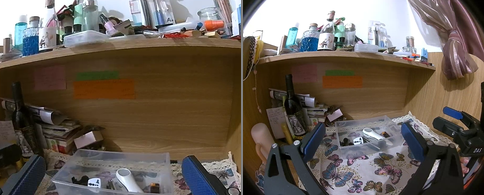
Is point (67,82) at a shallower depth than the orange cap at (154,188)? Reply YES or NO.
NO

Give the 3D distance separating point (129,109) and the orange cap at (154,188). In millimeters, please. Answer in a sentence.
The real-world distance between point (129,109) and the orange cap at (154,188) is approximately 251 millimetres.

Point (236,181) is it farther from camera than point (86,35)? Reply YES or NO.
YES

How far back from the lens is point (129,109) in millimeters? Answer in a sentence.
The estimated depth of point (129,109) from the camera is 512 millimetres.

How do point (139,59) and point (61,29) compare, which is closer to the camera? Answer in a sentence.
Comparing point (139,59) and point (61,29), the smaller distance from the camera belongs to point (61,29).

Tell me the distance from the viewpoint to point (179,17). In millimeters, please. Answer in a sentence.
The depth of point (179,17) is 442 millimetres.

